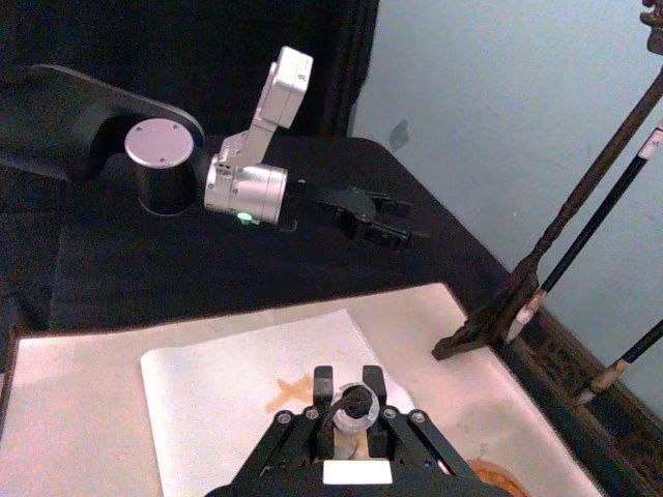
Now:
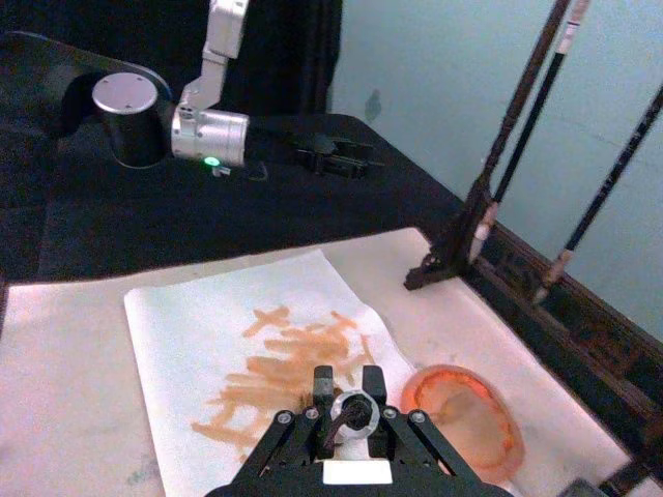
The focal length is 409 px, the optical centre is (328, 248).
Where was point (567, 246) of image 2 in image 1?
[624, 357]
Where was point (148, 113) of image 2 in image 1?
[182, 166]
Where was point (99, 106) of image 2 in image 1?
[132, 157]
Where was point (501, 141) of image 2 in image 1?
[557, 227]
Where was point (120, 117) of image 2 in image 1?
[153, 170]
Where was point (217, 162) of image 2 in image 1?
[249, 217]
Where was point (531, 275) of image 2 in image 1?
[576, 372]
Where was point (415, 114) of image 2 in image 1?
[446, 153]
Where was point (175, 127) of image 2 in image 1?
[210, 181]
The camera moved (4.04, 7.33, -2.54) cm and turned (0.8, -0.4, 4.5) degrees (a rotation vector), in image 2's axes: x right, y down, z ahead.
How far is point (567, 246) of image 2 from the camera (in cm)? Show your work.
Same point in image 1: (624, 357)
Lens distortion: small
Without the rotation = (624, 357) rotated by (-0.8, 0.4, -4.5) degrees = (637, 340)
Disparity in y = 340 - 246 = 94 px
Pixels from centre = 340 - 248 = 92 px
Depth = (focal length * move down - pixels from centre * move ahead) / disparity = (409 * 7.33 - 92 * (-2.54)) / 94 = (2997.97 - (-233.68)) / 94 = 3231.65 / 94 = 34.4 cm
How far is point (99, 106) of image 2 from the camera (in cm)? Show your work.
Same point in image 1: (132, 157)
Lens distortion: small
Without the rotation = (132, 157) rotated by (-0.8, 0.4, -4.5) degrees = (130, 179)
Disparity in y = 179 - 106 = 73 px
Pixels from centre = 179 - 248 = -69 px
Depth = (focal length * move down - pixels from centre * move ahead) / disparity = (409 * 7.33 - (-69) * (-2.54)) / 73 = (2997.97 - 175.26) / 73 = 2822.71 / 73 = 38.7 cm
